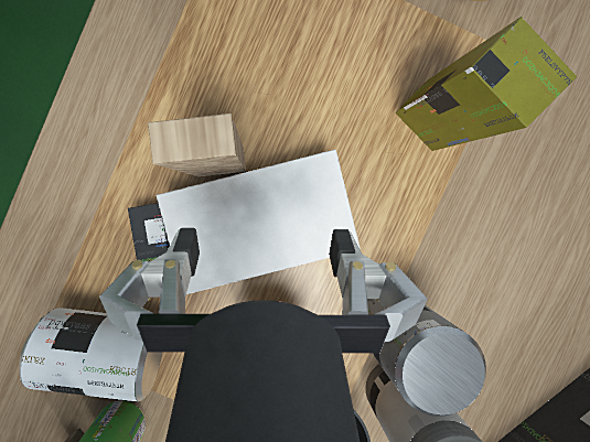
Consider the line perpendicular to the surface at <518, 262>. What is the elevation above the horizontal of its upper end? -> 90°
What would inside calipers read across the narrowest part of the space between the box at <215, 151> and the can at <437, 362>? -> 0.19m
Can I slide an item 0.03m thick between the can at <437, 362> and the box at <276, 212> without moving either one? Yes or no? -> yes
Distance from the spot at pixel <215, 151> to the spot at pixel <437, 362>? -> 0.23m
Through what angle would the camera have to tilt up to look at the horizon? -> 82°
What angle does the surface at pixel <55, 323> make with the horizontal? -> 62°
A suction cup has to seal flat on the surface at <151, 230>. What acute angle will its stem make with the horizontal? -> 90°
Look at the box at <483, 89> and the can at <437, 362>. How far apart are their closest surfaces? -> 0.16m
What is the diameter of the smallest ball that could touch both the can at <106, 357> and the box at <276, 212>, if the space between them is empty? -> 0.04m
